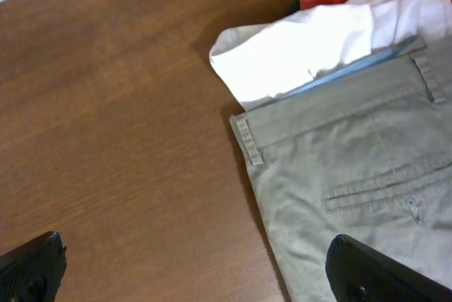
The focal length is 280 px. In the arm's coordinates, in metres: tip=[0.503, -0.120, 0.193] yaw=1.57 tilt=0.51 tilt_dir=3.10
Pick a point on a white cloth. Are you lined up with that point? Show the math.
White cloth: pixel (269, 57)
Going straight down, the gripper lands at: (192, 193)
Error right in the picture ~ 0.072 m
Error up in the picture ~ 0.132 m
Picture right, in the arm's axes = (cos(yaw), sin(yaw)) = (cos(1.57), sin(1.57)) = (0.001, 1.000)
Picture up, in the arm's axes = (-sin(yaw), cos(yaw)) = (-1.000, 0.001)
Move = error right * picture right + error up * picture up = 0.072 * (0.001, 1.000) + 0.132 * (-1.000, 0.001) = (-0.132, 0.072) m
New position = tip + move = (0.503, -0.120) + (-0.132, 0.072) = (0.371, -0.048) m
Length of the move = sqrt((-0.132)**2 + 0.072**2) = 0.150 m
Lined up (within 0.02 m)? 0.150 >= 0.02, so no
